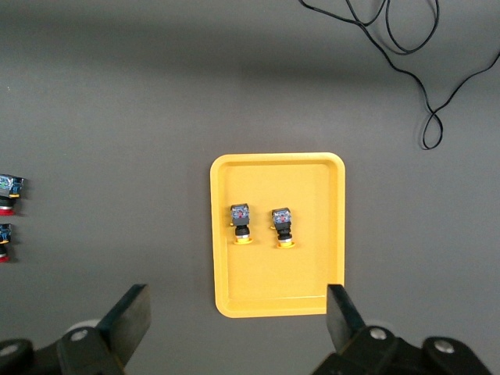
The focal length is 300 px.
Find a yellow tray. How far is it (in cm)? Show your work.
Location: (262, 279)
Endpoints: (276, 154), (282, 314)
Apparent size = sqrt((282 - 276)**2 + (314 - 154)**2) = 160 px
Real size ~ 33.1 cm
Depth = focal length * real size / apparent size = 300 * 33.1 / 160 = 62.1 cm
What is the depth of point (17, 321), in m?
0.636
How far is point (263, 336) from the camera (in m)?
0.654
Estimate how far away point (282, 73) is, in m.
0.602
